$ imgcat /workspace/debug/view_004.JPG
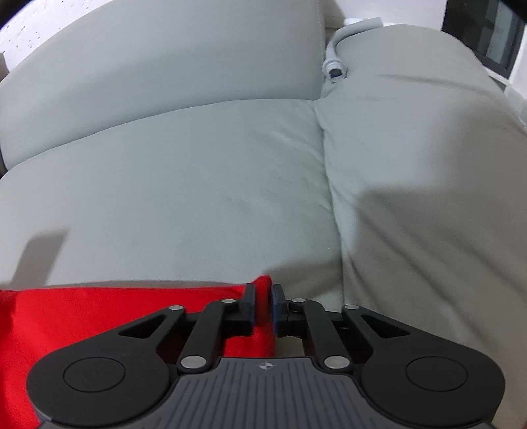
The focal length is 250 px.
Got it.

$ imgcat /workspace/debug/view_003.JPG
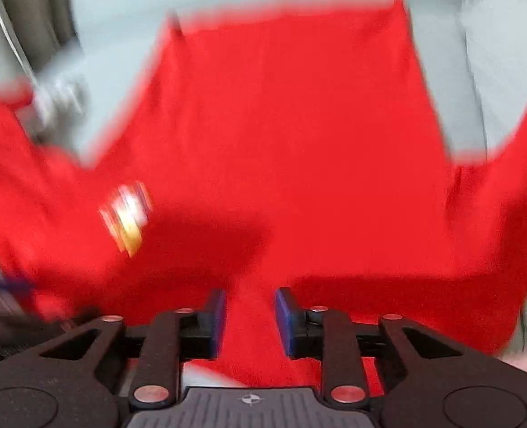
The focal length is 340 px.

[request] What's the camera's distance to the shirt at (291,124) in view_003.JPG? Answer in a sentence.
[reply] Measured from the camera, the shirt at (291,124) in view_003.JPG is 12.3 inches away.
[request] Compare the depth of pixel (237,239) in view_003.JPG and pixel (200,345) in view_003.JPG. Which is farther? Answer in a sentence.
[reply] Seen from the camera, of pixel (237,239) in view_003.JPG and pixel (200,345) in view_003.JPG the further one is pixel (237,239) in view_003.JPG.
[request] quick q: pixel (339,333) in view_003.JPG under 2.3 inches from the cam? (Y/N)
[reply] N
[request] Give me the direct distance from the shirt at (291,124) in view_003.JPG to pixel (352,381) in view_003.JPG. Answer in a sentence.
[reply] The real-world distance between the shirt at (291,124) in view_003.JPG and pixel (352,381) in view_003.JPG is approximately 11.0 inches.
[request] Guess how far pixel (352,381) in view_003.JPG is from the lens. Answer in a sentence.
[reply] The photo places pixel (352,381) in view_003.JPG at a depth of 2.4 inches.
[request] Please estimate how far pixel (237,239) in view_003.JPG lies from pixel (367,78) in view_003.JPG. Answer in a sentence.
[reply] The Euclidean distance from pixel (237,239) in view_003.JPG to pixel (367,78) in view_003.JPG measures 9.3 inches.
